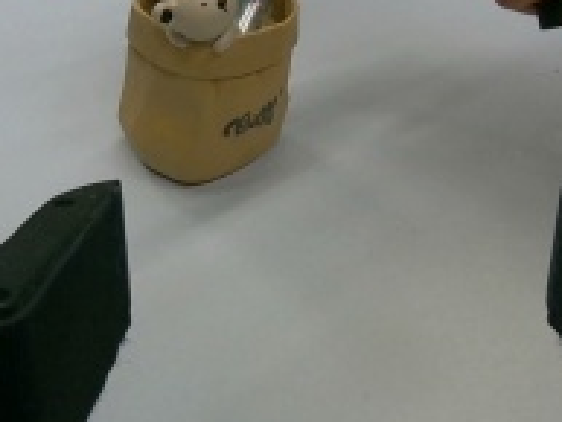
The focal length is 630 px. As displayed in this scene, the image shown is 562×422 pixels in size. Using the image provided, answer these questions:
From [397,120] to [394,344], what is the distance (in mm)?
155

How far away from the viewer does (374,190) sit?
0.32 metres

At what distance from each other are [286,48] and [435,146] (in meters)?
0.11

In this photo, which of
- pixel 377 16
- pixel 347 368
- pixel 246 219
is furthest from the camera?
pixel 377 16

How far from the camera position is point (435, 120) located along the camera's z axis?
1.213ft

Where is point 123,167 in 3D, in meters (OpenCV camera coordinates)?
(-0.077, -0.022, 0.309)

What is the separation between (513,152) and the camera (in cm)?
35.7

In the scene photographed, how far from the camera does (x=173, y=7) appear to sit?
0.24 m

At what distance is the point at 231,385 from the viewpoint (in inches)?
9.17

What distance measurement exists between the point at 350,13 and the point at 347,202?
0.20m

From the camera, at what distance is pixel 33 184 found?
0.29 meters

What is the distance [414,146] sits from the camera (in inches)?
13.73

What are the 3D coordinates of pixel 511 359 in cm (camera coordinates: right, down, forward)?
(9.2, 5.9, 25.5)

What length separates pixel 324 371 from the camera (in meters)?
0.24

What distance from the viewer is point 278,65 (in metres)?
0.29

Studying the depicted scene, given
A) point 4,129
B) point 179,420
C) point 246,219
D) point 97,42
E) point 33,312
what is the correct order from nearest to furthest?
point 33,312, point 179,420, point 246,219, point 4,129, point 97,42

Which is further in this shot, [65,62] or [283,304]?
[65,62]

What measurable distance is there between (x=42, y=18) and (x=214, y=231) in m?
0.21

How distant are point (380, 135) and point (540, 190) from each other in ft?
0.30

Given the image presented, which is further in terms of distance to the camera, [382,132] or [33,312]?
[382,132]

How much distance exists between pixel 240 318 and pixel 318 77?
0.619 ft

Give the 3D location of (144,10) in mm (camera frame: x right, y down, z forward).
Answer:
(-61, -90, 278)

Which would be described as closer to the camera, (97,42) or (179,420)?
(179,420)
